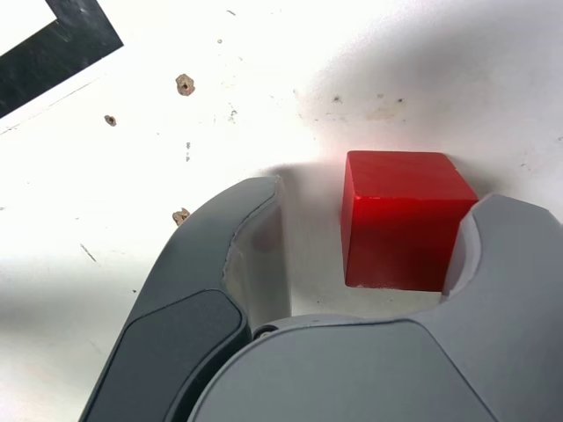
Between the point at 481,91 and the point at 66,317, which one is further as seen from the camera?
the point at 66,317

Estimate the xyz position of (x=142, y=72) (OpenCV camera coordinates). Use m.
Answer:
(-0.054, -0.055, 0.135)

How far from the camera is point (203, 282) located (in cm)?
7.8

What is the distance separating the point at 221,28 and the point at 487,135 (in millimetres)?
110

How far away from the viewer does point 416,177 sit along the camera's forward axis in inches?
4.71

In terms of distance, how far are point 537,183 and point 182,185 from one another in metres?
0.154

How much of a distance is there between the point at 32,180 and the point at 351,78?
0.517 feet

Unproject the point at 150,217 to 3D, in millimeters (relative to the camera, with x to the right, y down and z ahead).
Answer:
(-64, 3, 171)

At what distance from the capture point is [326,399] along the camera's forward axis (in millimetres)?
51

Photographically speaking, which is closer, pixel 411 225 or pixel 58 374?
pixel 411 225

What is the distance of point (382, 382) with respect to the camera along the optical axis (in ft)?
0.170

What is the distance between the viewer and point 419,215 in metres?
0.109

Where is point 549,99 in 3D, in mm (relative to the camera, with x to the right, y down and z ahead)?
(100, -41, 125)

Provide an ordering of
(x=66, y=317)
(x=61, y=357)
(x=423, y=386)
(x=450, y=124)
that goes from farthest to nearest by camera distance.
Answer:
(x=61, y=357), (x=66, y=317), (x=450, y=124), (x=423, y=386)

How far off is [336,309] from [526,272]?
0.130m

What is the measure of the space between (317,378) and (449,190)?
0.082 meters

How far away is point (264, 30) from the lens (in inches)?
4.85

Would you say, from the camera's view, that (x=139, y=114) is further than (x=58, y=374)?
No

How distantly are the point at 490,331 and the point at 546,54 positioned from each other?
11.2 centimetres

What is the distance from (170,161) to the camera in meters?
0.154

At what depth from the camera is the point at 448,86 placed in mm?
127

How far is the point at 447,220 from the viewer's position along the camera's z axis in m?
0.109

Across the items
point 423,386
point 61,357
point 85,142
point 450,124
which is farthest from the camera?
point 61,357
